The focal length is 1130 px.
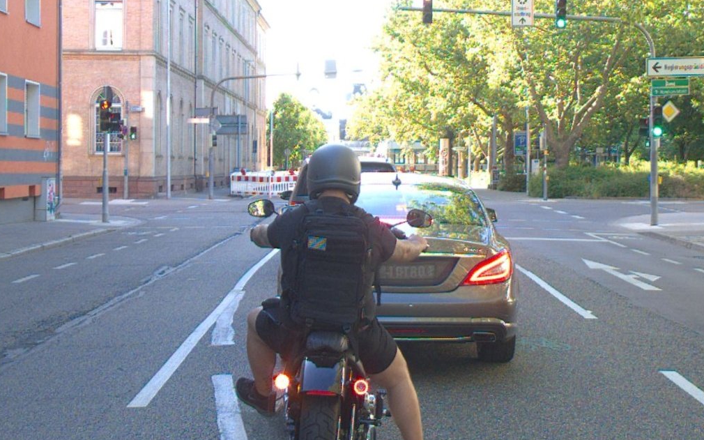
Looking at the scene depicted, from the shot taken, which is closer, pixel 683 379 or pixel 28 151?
pixel 683 379

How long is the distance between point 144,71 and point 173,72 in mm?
4971

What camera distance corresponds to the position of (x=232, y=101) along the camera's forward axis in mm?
73728

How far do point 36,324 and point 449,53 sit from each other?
199 feet

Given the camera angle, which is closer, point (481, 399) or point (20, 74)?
point (481, 399)

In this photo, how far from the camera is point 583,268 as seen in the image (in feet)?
56.7

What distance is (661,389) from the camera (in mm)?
7808

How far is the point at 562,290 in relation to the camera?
14094 millimetres

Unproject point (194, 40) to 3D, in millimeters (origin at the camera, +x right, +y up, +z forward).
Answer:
(-8352, 9124, 59708)

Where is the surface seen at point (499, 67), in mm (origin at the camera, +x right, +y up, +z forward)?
(7660, 7537, 58065)

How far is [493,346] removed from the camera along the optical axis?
28.4 ft

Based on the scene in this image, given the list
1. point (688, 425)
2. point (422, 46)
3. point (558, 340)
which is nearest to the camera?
point (688, 425)

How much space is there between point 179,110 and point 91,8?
8.30 meters

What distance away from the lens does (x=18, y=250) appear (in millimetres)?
20492

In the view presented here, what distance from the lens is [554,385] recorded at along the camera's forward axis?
793 cm

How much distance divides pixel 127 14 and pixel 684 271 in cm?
3549

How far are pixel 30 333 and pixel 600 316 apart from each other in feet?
18.5

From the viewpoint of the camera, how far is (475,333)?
789cm

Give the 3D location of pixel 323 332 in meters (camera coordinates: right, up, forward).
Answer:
(-0.12, -0.47, 4.93)

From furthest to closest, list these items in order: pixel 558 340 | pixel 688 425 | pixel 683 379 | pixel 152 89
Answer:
1. pixel 152 89
2. pixel 558 340
3. pixel 683 379
4. pixel 688 425

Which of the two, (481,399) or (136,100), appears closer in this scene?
(481,399)

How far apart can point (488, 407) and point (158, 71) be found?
43804 millimetres

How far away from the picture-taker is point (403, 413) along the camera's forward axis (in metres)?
5.49
